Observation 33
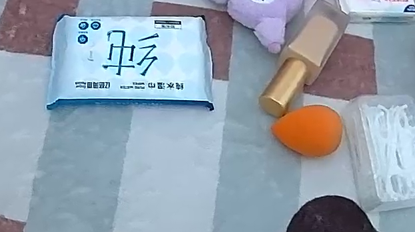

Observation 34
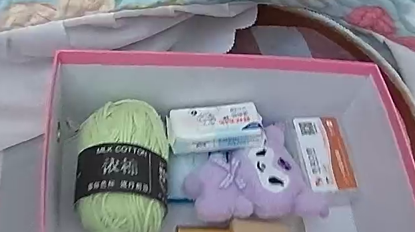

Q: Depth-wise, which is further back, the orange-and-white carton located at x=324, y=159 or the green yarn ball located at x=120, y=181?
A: the orange-and-white carton
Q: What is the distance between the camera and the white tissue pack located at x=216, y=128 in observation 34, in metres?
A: approximately 0.378 meters
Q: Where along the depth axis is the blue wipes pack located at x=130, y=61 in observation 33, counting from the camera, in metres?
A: approximately 0.355 meters
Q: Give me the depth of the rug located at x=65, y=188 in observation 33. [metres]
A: approximately 0.322 meters
